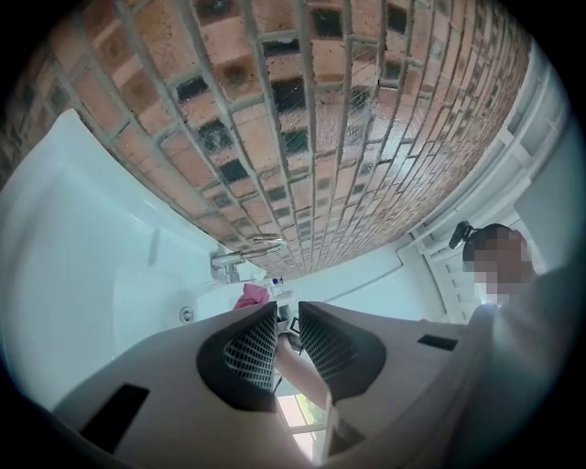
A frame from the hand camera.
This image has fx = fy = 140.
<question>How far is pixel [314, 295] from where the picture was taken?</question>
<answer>1558 millimeters</answer>
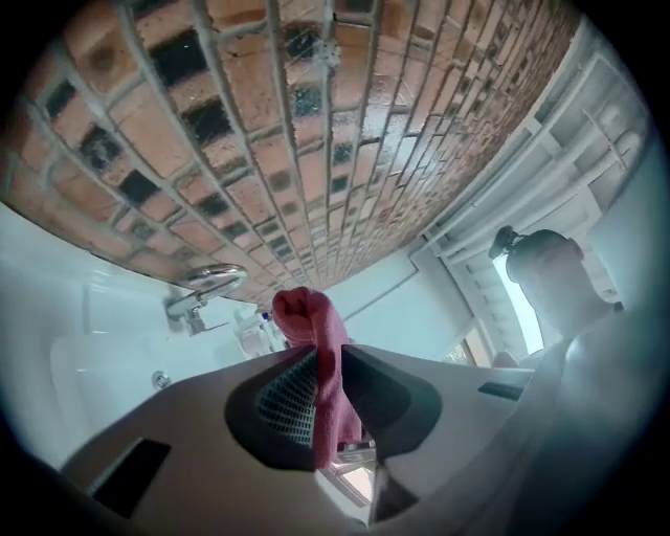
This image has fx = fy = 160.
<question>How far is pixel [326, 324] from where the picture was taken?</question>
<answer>116 millimeters</answer>
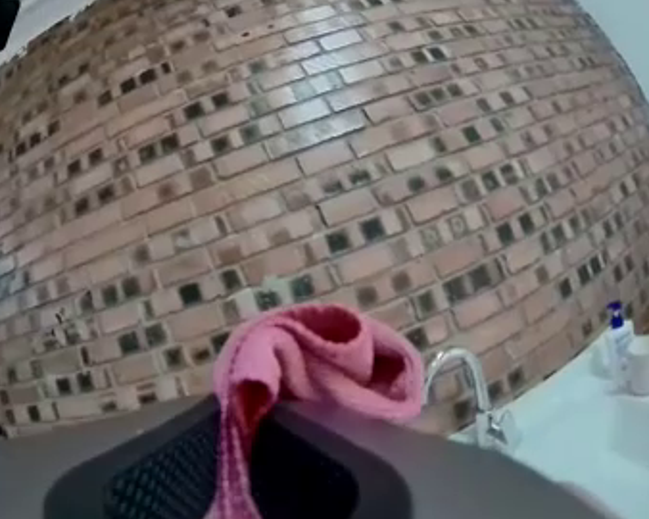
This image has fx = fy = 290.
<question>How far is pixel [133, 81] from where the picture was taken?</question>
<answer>591 millimeters</answer>
